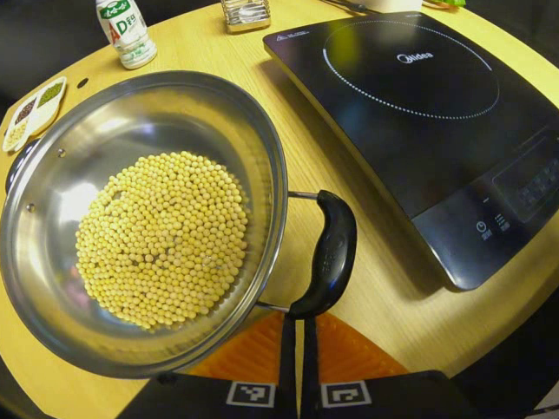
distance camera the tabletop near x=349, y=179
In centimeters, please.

24

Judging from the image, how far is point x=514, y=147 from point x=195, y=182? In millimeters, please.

287

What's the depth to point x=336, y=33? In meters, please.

0.26

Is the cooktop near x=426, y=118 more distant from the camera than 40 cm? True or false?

False

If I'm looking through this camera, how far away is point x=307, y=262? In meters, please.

0.21

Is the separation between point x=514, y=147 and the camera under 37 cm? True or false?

True

